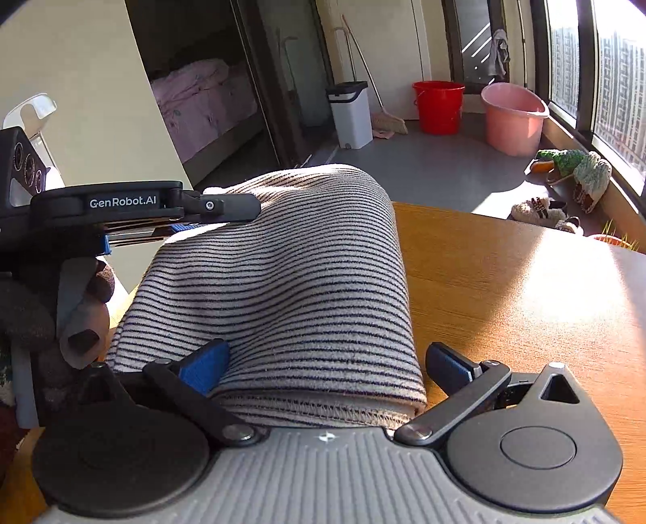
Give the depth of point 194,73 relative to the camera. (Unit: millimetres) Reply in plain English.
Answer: The depth of point 194,73 is 1344 millimetres.
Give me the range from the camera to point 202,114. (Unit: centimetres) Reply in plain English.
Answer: Along the camera's viewing axis, point 202,114 is 152.2 centimetres out.
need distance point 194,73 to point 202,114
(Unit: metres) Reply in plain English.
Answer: A string stretched from point 194,73 to point 202,114 would measure 0.272 metres.
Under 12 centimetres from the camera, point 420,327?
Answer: No
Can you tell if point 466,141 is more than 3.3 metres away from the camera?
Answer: No
